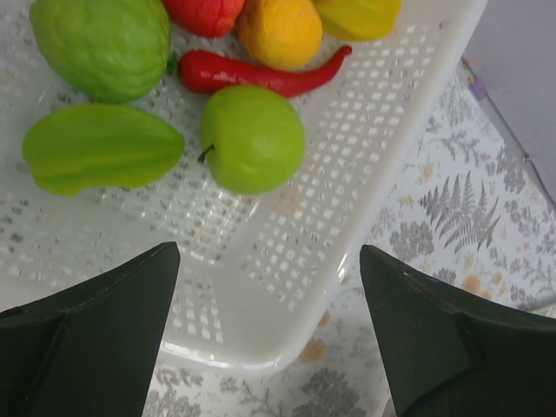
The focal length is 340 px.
How wide is the green apple located at [252, 128], so I know how far to open the claw? No need to be exact.

7 cm

How far does the green apple located at [252, 128] sit from the yellow fruit located at [281, 30]? No need to be exact.

8 cm

